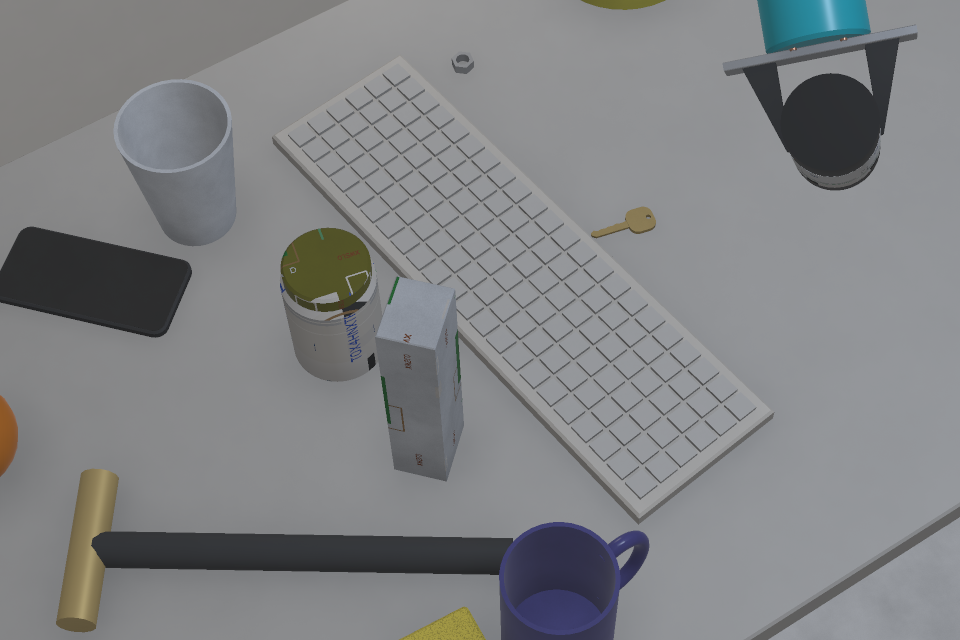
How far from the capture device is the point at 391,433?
1.166 m

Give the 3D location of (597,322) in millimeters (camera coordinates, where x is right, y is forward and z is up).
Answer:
(86, 1255, -2)

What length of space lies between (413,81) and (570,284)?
0.231m

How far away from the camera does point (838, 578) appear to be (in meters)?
1.164

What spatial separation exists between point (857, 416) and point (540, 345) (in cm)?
23.4

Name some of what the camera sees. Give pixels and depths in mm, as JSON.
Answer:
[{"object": "keyboard", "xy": [526, 287], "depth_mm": 1272}, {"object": "nut", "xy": [460, 58], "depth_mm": 1406}]

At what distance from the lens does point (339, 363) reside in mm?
1224

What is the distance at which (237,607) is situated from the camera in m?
1.163

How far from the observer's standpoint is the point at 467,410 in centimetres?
123.9

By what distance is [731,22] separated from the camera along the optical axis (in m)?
1.425

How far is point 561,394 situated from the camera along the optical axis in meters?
1.224

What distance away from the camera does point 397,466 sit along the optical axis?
47.58 inches

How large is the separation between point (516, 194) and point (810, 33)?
0.923 feet

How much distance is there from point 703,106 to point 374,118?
265mm

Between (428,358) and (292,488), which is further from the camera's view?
(292,488)

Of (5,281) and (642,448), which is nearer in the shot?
(642,448)

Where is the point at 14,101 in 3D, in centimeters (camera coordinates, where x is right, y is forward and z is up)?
(-49.3, 180.9, 23.1)

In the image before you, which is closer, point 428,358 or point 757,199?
point 428,358
